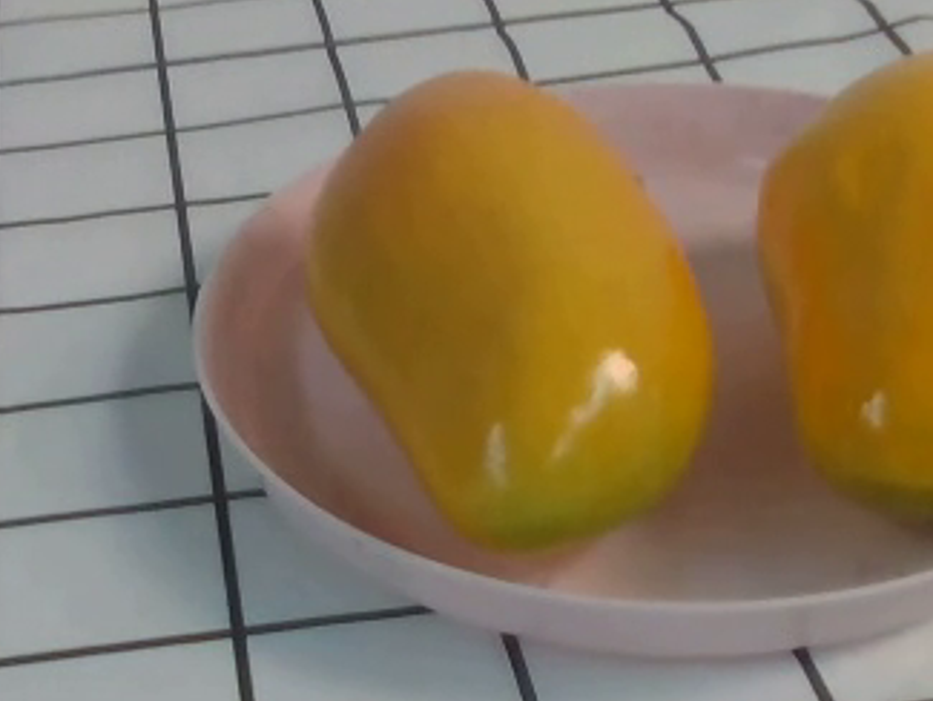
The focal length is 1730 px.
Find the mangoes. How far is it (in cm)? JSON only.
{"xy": [506, 303], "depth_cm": 29.8}
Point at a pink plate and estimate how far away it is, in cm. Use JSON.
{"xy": [650, 599], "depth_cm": 30.5}
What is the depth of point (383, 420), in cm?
32.3
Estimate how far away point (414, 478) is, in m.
0.333
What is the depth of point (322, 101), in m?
0.466
